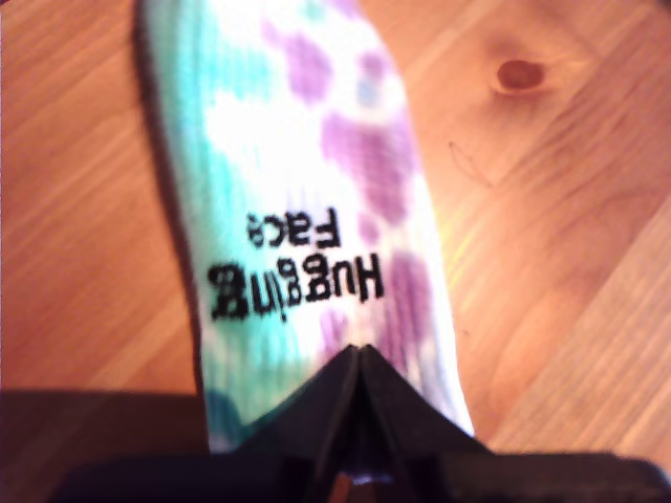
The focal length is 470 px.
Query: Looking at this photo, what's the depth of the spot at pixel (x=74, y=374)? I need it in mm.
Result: 115 millimetres
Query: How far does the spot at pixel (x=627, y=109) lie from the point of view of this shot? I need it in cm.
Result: 14.6 centimetres
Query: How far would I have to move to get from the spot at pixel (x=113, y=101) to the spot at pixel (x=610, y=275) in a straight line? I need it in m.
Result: 0.146 metres
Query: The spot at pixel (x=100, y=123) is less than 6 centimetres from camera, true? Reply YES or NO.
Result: NO
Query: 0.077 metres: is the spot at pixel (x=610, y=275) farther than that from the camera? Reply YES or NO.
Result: YES
